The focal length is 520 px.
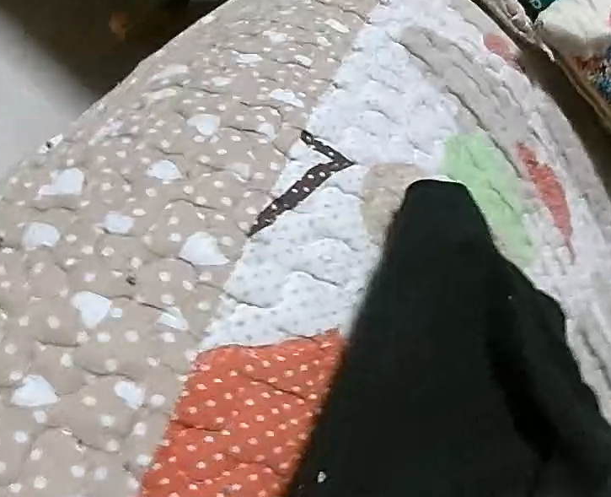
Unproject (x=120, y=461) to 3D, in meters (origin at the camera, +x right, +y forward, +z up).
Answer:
(-0.047, 0.117, -0.053)

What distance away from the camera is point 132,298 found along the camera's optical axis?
146mm

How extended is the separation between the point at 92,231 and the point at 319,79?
0.448ft

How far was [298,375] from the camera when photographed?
158 millimetres

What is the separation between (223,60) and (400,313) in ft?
0.488

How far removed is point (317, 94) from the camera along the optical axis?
0.235m

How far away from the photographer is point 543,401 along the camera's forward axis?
18.1 cm

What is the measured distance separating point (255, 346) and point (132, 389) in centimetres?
4.1

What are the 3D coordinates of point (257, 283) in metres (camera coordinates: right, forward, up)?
(-0.015, 0.166, -0.011)

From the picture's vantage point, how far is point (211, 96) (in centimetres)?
21.6

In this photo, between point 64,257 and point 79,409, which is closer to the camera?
point 79,409

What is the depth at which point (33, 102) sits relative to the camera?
51.0 cm

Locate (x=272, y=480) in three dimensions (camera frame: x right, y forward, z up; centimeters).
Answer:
(-0.9, 13.7, -6.5)

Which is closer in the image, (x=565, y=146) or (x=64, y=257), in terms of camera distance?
(x=64, y=257)

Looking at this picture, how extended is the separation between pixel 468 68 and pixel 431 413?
0.912 ft

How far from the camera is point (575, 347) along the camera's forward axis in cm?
34.2

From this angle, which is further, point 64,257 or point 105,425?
point 64,257

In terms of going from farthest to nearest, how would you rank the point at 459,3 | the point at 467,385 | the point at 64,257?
the point at 459,3 > the point at 467,385 > the point at 64,257

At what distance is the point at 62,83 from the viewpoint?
542 millimetres

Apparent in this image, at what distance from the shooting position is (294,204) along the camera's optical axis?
191 millimetres

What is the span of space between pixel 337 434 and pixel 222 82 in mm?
158

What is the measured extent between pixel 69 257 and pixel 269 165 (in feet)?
0.270

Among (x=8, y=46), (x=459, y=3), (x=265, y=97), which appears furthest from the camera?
(x=8, y=46)
